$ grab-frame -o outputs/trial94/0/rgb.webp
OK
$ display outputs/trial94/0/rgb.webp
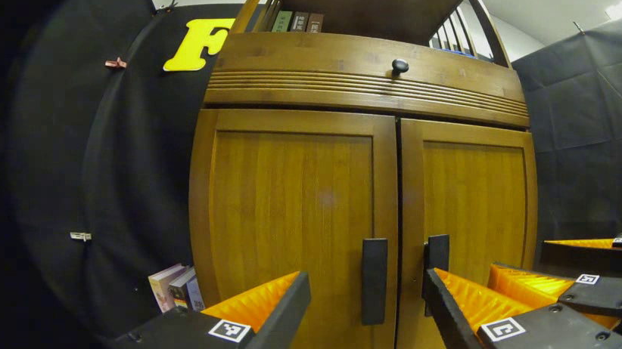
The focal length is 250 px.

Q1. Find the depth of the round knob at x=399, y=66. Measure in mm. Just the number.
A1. 301

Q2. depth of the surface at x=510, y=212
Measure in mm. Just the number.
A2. 290

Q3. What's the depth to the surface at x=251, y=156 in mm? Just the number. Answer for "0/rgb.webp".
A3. 313

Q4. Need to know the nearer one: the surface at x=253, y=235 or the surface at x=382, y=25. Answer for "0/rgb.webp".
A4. surface at x=253, y=235

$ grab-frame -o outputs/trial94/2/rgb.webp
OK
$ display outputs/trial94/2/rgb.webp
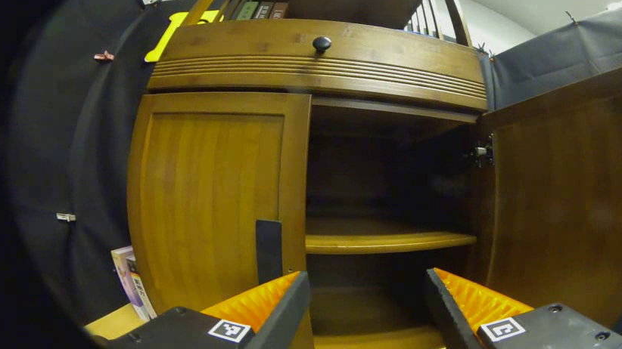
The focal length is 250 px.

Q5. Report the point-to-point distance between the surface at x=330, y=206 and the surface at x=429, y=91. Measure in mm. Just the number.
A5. 445

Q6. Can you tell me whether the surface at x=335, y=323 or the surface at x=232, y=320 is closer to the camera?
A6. surface at x=232, y=320

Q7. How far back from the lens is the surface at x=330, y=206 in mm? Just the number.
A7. 659

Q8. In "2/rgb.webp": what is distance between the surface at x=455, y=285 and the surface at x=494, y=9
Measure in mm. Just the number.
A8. 2598

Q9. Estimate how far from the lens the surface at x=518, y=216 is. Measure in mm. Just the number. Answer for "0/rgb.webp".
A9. 287

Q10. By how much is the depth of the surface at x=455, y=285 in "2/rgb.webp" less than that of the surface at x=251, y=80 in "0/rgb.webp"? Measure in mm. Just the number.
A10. 217

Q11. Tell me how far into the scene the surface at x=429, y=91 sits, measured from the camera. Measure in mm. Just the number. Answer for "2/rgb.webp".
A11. 305

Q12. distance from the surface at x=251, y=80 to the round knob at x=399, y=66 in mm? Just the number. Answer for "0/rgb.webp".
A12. 218

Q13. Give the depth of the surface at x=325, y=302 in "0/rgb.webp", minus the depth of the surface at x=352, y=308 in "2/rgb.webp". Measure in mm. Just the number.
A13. -255

